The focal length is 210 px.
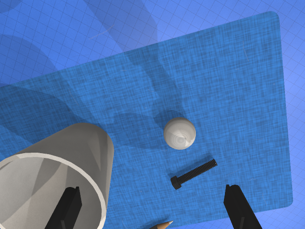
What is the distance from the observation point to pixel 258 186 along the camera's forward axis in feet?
0.747

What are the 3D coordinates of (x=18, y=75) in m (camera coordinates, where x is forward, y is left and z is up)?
(0.201, 0.124, 0.036)

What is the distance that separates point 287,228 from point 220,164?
11.9 centimetres

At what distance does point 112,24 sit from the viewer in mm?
182

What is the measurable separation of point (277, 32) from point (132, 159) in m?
0.176

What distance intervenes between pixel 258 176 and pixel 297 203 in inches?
2.28

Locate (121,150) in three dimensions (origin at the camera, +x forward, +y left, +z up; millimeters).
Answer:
(221, 32, -36)

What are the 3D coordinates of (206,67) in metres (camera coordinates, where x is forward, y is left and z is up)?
(0.190, -0.048, 0.042)

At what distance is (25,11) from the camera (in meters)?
0.182

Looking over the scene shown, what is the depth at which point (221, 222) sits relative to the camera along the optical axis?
0.246 metres

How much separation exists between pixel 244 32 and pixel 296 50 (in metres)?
0.048

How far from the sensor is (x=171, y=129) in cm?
18.4

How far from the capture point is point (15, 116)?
0.214m

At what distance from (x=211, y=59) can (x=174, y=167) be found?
11.3 centimetres

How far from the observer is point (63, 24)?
0.604 ft

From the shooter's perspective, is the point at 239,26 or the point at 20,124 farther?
the point at 20,124

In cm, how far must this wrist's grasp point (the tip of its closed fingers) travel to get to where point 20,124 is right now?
15.3

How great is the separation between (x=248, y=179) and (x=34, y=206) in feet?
0.671

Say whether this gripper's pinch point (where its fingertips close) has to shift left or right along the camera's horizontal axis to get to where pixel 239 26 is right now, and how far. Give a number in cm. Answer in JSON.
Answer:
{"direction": "right", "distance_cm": 7.2}

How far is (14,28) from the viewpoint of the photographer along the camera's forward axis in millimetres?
187

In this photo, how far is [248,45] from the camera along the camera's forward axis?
0.596 feet
